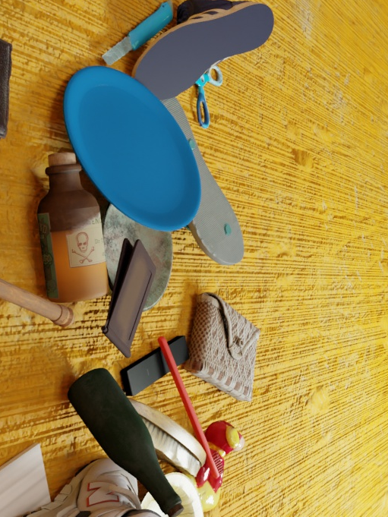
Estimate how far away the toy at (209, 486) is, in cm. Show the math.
Edges: (239, 431), (203, 510)
True span ≈ 12.3 cm
Span in pixels = sqrt((239 - 203)^2 + (510 - 431)^2) = 87 px
Focal length ≈ 700 px
Distance = focal length * true span / span in pixels = 700 * 12.3 / 87 = 99.0 cm
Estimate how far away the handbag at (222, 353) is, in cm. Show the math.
Edges: (201, 293), (249, 401)
True span ≈ 18.0 cm
Span in pixels = sqrt((249 - 201)^2 + (401 - 293)^2) = 118 px
Distance = focal length * true span / span in pixels = 700 * 18.0 / 118 = 106.8 cm
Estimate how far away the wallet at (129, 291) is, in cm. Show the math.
Edges: (142, 243), (117, 349)
True span ≈ 12.3 cm
Span in pixels = sqrt((142 - 117)^2 + (349 - 243)^2) = 109 px
Distance = focal length * true span / span in pixels = 700 * 12.3 / 109 = 79.0 cm
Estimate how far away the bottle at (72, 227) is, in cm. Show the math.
Edges: (63, 152), (78, 301)
True span ≈ 16.1 cm
Span in pixels = sqrt((78 - 63)^2 + (301 - 152)^2) = 150 px
Distance = focal length * true span / span in pixels = 700 * 16.1 / 150 = 75.1 cm
